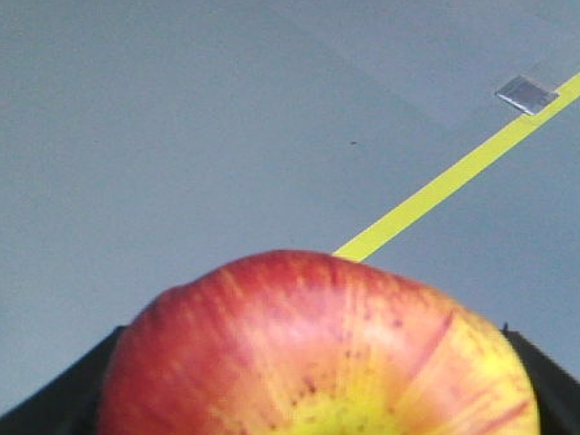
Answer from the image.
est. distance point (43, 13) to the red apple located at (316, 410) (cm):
212
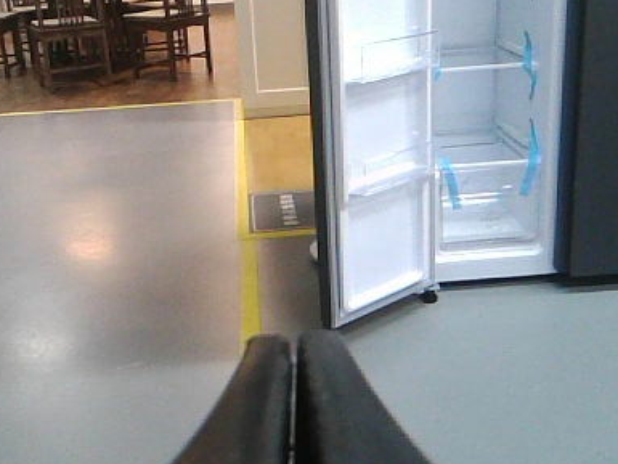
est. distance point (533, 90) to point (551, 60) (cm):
16
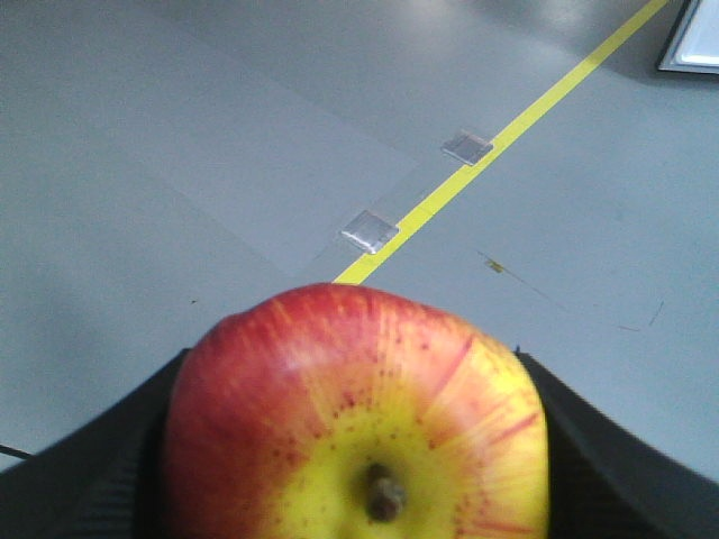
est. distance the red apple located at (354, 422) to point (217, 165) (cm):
164
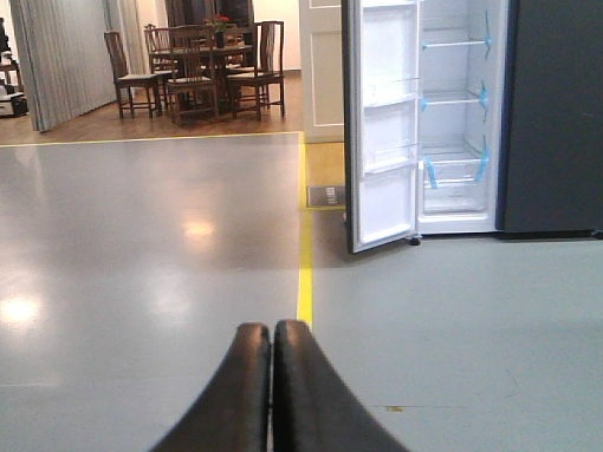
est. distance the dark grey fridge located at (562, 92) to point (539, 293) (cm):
87
